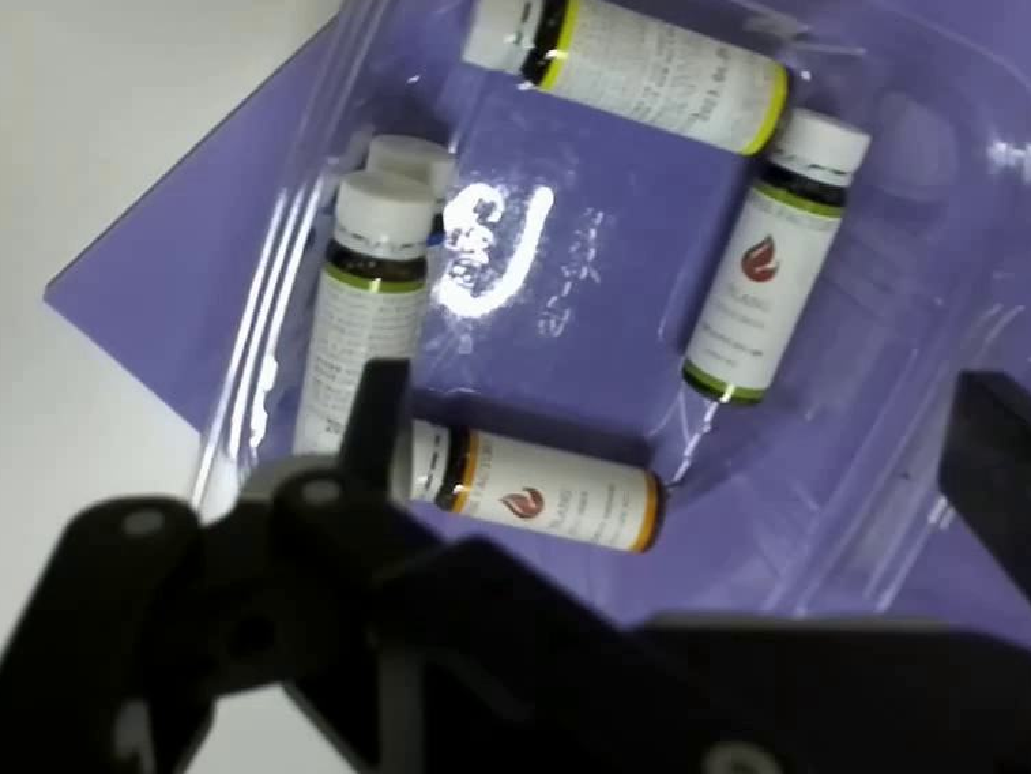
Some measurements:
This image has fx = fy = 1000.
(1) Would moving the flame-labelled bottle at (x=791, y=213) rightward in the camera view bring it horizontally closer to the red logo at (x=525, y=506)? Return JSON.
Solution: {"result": "no"}
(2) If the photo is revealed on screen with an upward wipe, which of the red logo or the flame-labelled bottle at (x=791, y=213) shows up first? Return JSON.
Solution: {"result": "the red logo"}
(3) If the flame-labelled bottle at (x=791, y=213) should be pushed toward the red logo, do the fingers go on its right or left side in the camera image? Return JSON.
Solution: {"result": "right"}
